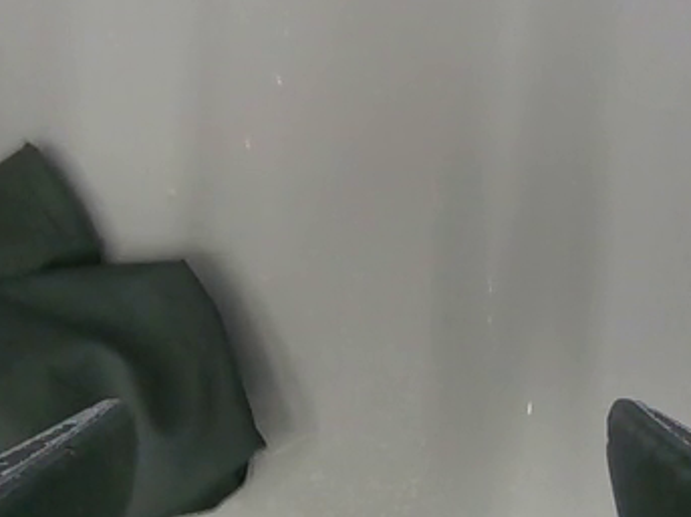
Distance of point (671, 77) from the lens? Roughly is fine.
279 mm
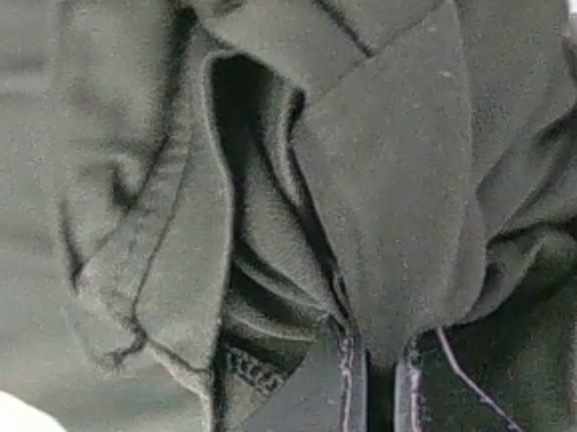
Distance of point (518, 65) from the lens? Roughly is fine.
154 mm
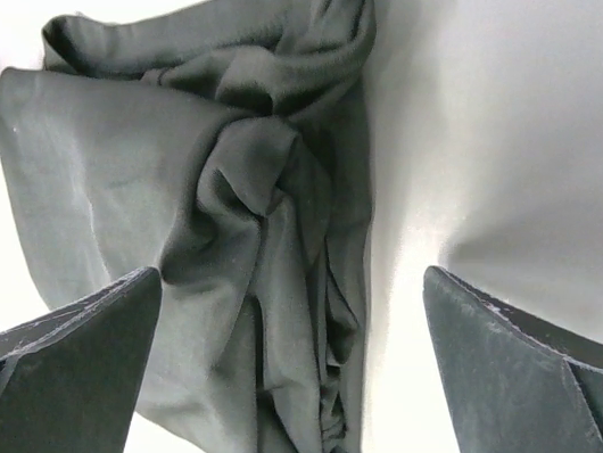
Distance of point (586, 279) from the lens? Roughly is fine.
127 mm
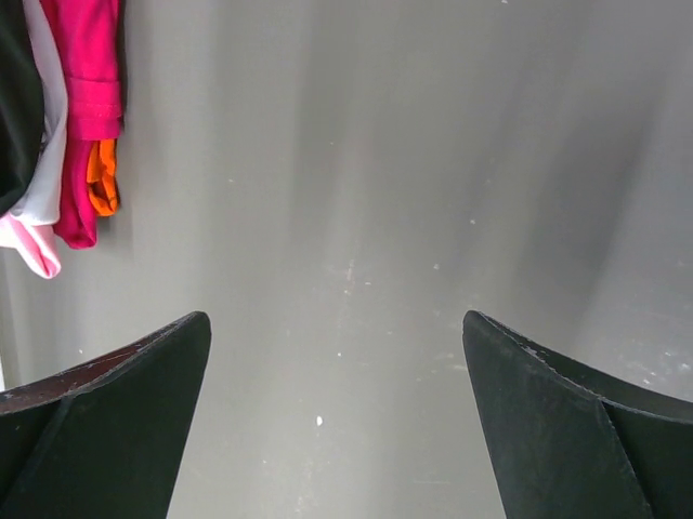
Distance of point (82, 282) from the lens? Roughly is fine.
372 mm
